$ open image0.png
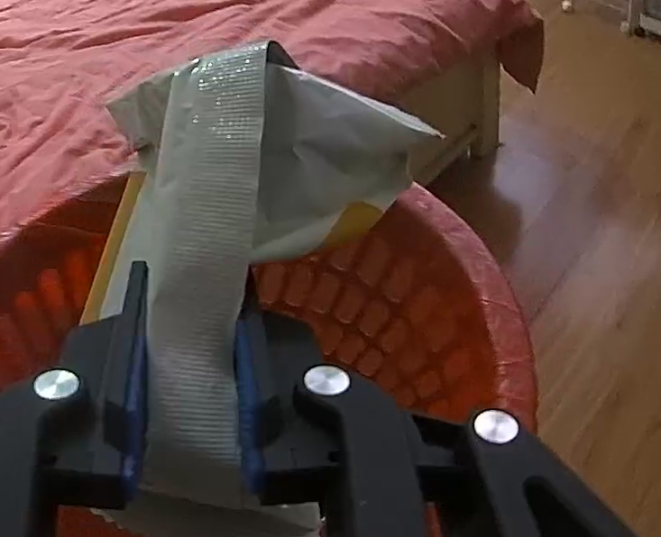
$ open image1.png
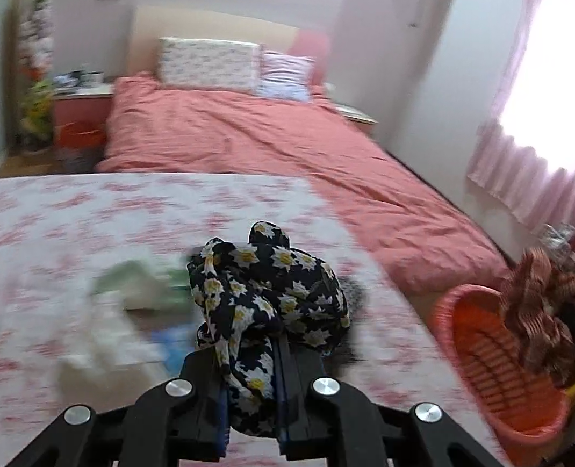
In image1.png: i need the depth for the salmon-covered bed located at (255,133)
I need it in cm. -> About 152.2 centimetres.
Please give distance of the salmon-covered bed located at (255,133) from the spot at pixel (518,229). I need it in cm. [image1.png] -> About 210.0 centimetres.
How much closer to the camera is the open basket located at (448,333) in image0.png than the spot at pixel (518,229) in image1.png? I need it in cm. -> 188.4 centimetres.
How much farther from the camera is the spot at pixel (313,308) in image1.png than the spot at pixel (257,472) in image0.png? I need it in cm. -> 3.8 centimetres.
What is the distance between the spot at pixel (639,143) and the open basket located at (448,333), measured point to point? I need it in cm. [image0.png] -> About 129.3 centimetres.
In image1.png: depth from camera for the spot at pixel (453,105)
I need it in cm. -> About 260.8 centimetres.
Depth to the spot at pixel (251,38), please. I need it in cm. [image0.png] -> About 84.9 centimetres.
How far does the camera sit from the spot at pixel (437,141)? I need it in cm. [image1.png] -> About 281.4 centimetres.
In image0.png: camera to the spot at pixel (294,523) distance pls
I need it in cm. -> About 10.7 centimetres.
